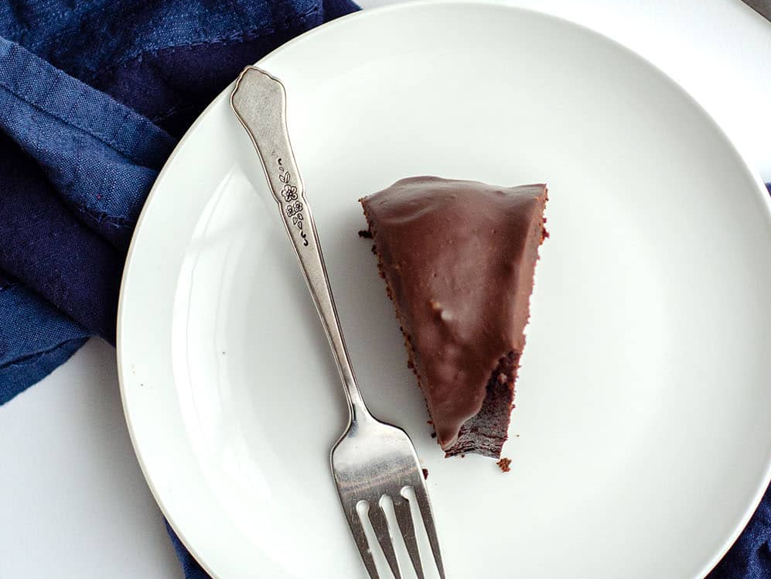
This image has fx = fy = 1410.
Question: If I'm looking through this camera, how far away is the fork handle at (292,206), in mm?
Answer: 468 millimetres from the camera.

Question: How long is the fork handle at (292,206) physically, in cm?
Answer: 12.1 centimetres or so.

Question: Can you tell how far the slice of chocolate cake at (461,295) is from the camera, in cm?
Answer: Around 44.1 centimetres.

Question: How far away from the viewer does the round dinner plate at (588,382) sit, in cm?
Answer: Somewhere near 47.6 centimetres.

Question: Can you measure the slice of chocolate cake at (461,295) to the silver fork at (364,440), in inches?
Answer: approx 2.6 inches

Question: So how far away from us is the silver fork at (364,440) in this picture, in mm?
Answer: Maybe 467 millimetres.

